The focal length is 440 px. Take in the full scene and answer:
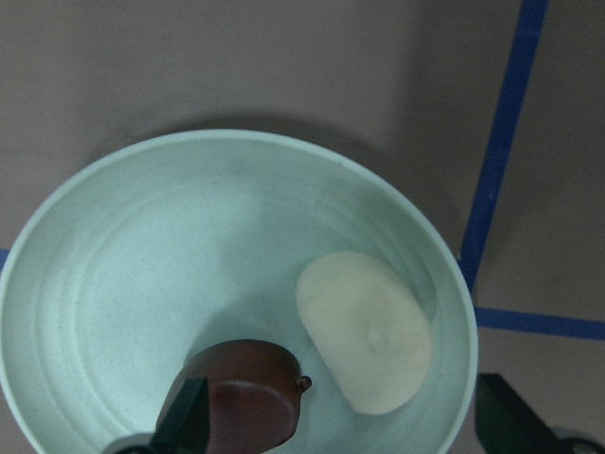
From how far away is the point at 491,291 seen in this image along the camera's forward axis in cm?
19.9

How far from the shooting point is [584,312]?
0.20 metres

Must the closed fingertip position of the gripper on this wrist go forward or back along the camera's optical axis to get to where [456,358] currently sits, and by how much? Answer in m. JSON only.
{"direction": "forward", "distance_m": 0.024}

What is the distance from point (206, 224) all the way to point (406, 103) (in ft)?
0.32

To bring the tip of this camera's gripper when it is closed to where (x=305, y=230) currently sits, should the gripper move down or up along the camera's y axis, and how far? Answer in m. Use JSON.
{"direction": "up", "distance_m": 0.057}

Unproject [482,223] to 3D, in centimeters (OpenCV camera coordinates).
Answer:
(7.6, -0.1, 18.9)

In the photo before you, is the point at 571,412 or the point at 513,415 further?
the point at 571,412

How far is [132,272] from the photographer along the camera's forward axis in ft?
0.63

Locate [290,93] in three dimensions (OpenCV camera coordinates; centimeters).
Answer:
(-0.6, -5.3, 17.3)

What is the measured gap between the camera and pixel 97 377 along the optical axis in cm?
20.5

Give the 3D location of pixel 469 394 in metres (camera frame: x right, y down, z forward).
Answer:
(0.068, 0.071, 0.183)

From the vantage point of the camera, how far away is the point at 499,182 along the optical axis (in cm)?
18.4

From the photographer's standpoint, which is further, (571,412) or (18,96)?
(571,412)

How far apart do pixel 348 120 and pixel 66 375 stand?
0.558ft

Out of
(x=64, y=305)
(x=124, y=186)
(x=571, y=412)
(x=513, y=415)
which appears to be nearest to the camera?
(x=513, y=415)

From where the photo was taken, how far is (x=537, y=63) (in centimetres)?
17.0

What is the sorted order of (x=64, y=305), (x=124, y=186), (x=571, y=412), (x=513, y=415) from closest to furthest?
1. (x=513, y=415)
2. (x=124, y=186)
3. (x=64, y=305)
4. (x=571, y=412)

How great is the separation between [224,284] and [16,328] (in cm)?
8.6

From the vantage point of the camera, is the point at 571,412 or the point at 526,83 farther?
the point at 571,412

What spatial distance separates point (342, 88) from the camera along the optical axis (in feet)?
0.57

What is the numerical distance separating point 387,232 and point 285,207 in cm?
4.3

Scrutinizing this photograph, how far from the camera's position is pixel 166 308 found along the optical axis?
0.647 ft

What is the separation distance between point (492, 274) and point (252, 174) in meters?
0.12

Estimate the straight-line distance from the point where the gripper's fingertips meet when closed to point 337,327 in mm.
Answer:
21

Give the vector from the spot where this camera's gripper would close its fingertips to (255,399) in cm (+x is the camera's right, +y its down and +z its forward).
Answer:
(-3.2, 0.9, 0.9)

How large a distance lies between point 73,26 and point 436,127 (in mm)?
146

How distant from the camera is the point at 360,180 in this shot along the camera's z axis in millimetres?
161
